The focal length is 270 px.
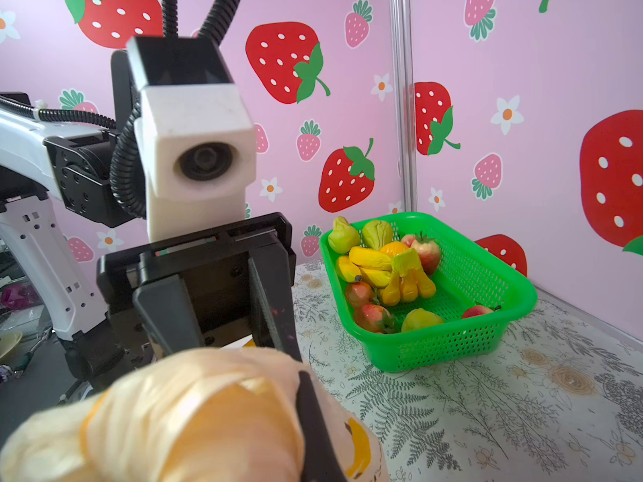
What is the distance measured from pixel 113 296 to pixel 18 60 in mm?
745

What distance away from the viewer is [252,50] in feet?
2.02

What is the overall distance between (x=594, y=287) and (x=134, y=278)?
0.63 metres

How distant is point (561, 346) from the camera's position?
1.397 ft

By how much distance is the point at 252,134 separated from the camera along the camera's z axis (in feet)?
0.30

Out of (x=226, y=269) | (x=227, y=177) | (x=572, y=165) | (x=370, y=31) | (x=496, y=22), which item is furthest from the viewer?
(x=370, y=31)

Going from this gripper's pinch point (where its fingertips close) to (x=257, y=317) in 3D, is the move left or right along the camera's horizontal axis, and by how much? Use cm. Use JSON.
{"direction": "left", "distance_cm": 2.6}

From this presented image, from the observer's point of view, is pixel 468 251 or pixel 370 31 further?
pixel 370 31

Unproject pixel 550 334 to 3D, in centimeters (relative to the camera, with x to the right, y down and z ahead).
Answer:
(34.2, 13.1, 44.6)

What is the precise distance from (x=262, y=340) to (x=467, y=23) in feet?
2.24

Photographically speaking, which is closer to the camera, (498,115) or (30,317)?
(498,115)

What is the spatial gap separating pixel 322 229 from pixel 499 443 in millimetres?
586

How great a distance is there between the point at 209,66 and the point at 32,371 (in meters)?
0.81

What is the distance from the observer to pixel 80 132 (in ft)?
0.70

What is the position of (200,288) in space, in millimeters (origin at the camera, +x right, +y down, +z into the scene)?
(-63, 23, 134)

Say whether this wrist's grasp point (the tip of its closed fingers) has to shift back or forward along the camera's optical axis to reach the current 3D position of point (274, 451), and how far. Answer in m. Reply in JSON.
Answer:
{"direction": "back", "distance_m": 0.034}

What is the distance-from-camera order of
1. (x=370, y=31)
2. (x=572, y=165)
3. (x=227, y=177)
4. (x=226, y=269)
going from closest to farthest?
(x=227, y=177) → (x=226, y=269) → (x=572, y=165) → (x=370, y=31)

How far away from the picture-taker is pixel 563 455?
1.031 ft

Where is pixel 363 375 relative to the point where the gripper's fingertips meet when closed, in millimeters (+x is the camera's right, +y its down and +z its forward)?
(73, 146, 335)

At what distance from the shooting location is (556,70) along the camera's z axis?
44.2 centimetres

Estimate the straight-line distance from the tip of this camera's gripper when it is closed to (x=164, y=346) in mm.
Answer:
53

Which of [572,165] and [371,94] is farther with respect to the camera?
[371,94]

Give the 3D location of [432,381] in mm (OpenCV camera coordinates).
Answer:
(155, 187, 406)

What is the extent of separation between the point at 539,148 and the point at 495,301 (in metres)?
0.26

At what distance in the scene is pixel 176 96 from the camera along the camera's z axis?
7.5 centimetres

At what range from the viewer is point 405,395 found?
39.2 cm

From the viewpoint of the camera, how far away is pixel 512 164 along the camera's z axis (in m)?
0.55
